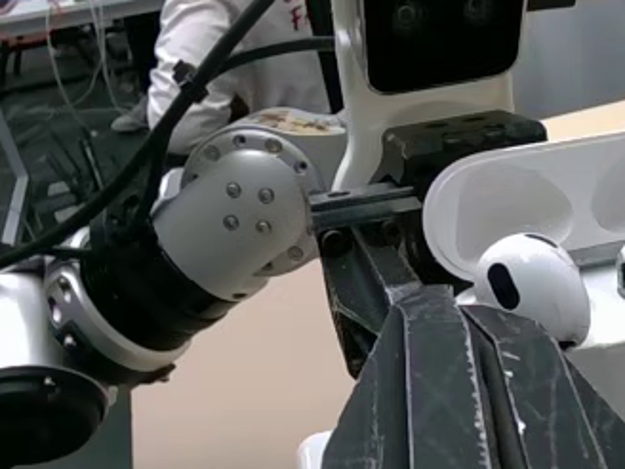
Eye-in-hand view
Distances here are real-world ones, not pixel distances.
<question>So how far is pixel 410,197 from pixel 262,101? Roughly is fine. Spell it out.</question>
<answer>ninety-two centimetres</answer>
<question>Which is more close to camera, pixel 342,237 or pixel 262,101?</question>
<answer>pixel 342,237</answer>
<question>Can you estimate how far pixel 536,466 is from pixel 109,290? Roughly is fine. Spell it out.</question>
<answer>twenty-four centimetres</answer>
